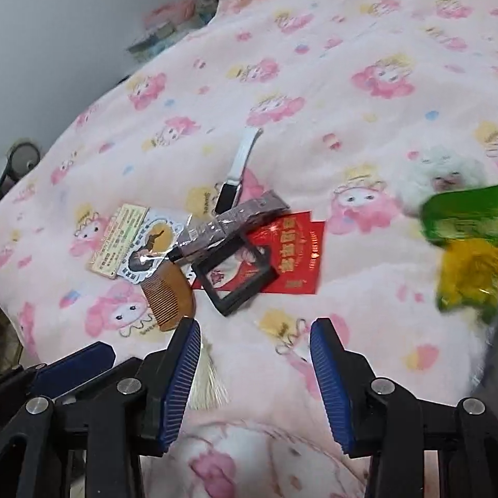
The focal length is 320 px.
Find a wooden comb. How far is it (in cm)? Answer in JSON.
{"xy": [169, 295], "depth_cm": 33.2}
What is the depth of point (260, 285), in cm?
31.2
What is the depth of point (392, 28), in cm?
45.3
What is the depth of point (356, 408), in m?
0.070
